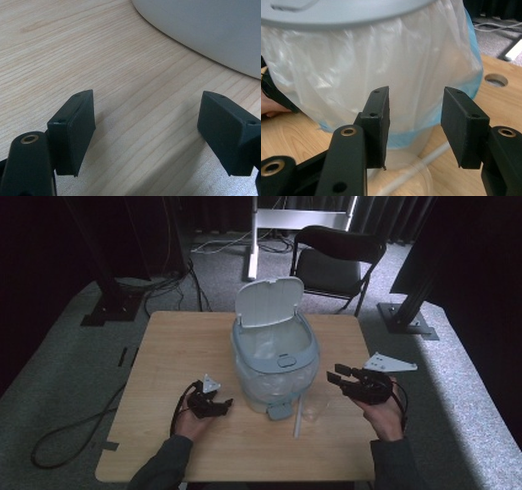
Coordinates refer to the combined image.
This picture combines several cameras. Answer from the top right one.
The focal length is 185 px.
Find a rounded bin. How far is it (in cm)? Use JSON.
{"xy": [358, 64], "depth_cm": 12.9}
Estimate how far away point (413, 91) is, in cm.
15.2
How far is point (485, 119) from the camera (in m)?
0.074
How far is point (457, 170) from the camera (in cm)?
28.2
